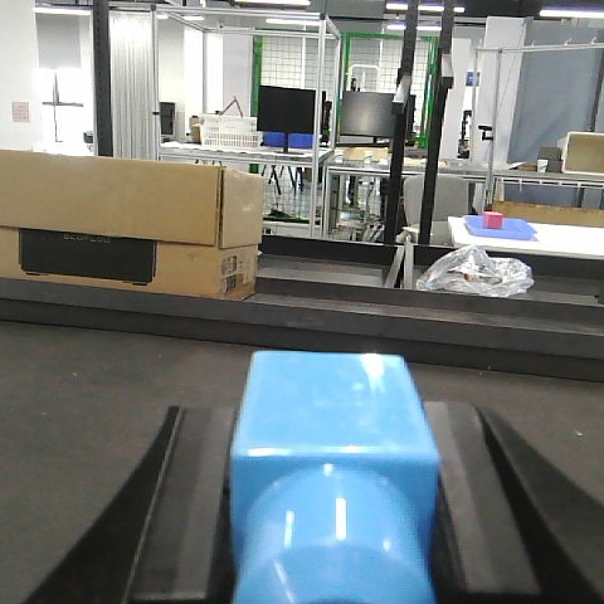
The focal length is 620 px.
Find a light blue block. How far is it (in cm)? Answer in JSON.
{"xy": [335, 384], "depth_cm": 10.5}
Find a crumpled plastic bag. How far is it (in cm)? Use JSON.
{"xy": [476, 269], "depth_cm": 159.1}
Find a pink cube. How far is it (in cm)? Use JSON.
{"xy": [492, 220], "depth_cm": 213.6}
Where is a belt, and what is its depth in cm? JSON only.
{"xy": [63, 391], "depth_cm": 82.8}
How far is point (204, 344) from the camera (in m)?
1.005
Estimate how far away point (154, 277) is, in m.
1.026
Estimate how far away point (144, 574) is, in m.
0.074
